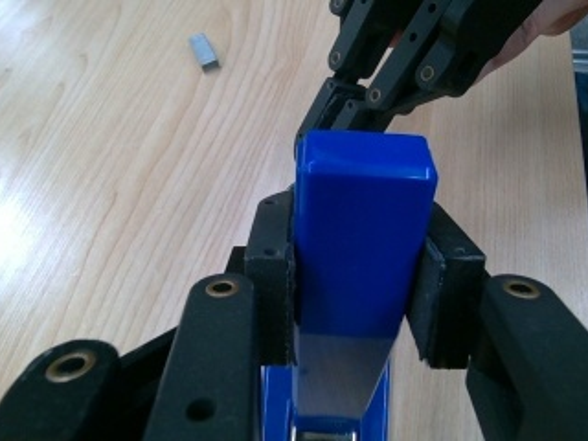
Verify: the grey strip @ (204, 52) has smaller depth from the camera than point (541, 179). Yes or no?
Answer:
No
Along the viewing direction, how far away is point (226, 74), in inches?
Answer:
Depth: 11.1 in.
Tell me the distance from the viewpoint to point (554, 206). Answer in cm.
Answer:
It's 19.6 cm away.
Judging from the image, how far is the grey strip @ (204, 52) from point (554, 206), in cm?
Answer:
The distance is about 24.3 cm.
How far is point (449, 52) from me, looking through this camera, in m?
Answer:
Point (449, 52) sits about 0.126 m away.
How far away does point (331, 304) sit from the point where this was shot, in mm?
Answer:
The camera is 81 mm from point (331, 304).
